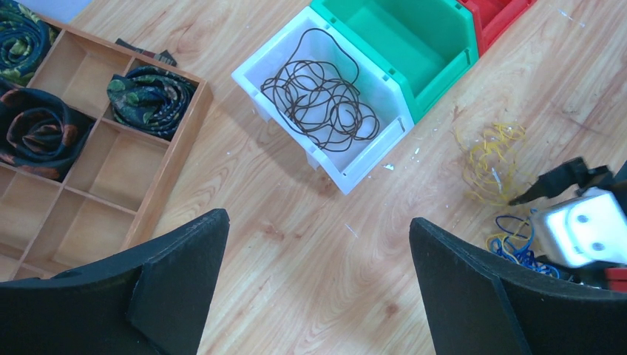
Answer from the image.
- distance from camera to point column 546, row 97? Roughly is fine. Spell it out.
- Forty-two centimetres
- How far back from the lens is point column 376, row 248? Roughly is fine. Spell it out.
- Thirty-nine centimetres
- How far does the camera sit from point column 336, row 49? Roughly is fine. Spell it out.
- Thirty-seven centimetres
- Tell me the distance between point column 336, row 49 and point column 89, row 52. Roughly is fine. Spell it out.
- Thirty-two centimetres
